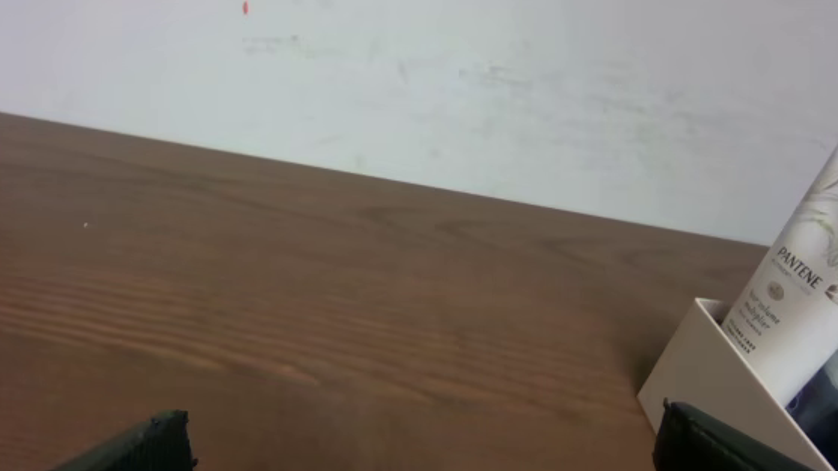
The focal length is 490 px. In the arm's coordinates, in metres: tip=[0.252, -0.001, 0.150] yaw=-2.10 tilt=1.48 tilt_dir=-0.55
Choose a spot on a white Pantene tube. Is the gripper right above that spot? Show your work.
White Pantene tube: pixel (817, 288)
Spot straight below the gripper: below the picture
Error right in the picture ≈ 0.206 m
Error up in the picture ≈ 0.132 m
Picture right, in the arm's axes = (cos(yaw), sin(yaw)) = (cos(-2.10), sin(-2.10)) = (-0.505, -0.863)
Picture up, in the arm's axes = (-sin(yaw), cos(yaw)) = (0.863, -0.505)
Move = error right × picture right + error up × picture up = 0.206 × (-0.505, -0.863) + 0.132 × (0.863, -0.505) = (0.010, -0.244) m
Target = tip + move = (0.252, -0.001) + (0.010, -0.244) = (0.262, -0.245) m
Length of the move = √(0.010² + (-0.244)²) = 0.244 m
Lined up (within 0.02 m)? 0.244 ≥ 0.02, so no
